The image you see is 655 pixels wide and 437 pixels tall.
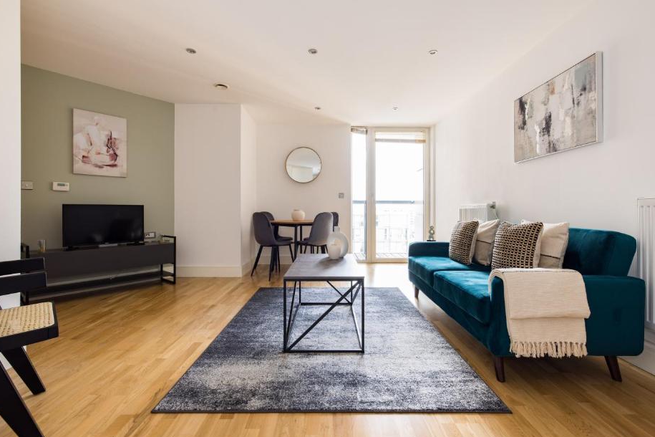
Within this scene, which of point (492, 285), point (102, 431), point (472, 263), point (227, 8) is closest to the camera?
point (102, 431)

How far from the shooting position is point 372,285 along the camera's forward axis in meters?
4.05

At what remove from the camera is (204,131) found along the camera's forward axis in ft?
15.0

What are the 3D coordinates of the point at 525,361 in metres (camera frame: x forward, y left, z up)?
(2.01, -1.25, -0.90)

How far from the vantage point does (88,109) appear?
3842 mm

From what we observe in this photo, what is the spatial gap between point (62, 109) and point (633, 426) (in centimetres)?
533

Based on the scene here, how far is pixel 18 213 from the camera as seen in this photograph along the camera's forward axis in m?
2.03

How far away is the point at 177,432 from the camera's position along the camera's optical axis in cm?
138

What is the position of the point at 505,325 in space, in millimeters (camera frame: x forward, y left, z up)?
(1708, -959, -572)

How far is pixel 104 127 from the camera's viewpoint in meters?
3.96

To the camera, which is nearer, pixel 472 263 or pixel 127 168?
pixel 472 263

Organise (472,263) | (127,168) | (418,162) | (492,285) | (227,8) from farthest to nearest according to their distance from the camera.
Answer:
(418,162), (127,168), (472,263), (227,8), (492,285)

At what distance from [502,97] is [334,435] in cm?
351

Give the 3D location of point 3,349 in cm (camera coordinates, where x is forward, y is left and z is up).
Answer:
(127, 124, -50)

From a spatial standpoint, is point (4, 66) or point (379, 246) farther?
point (379, 246)

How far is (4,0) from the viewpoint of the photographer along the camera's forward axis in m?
1.93

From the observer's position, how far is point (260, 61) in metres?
3.20

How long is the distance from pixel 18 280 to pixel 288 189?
4.34m

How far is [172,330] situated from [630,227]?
3.27 m

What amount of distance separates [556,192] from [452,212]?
7.40 ft

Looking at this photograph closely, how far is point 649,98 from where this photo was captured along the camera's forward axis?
70.8 inches

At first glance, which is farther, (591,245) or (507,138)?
(507,138)

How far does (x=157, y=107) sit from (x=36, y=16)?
187 centimetres
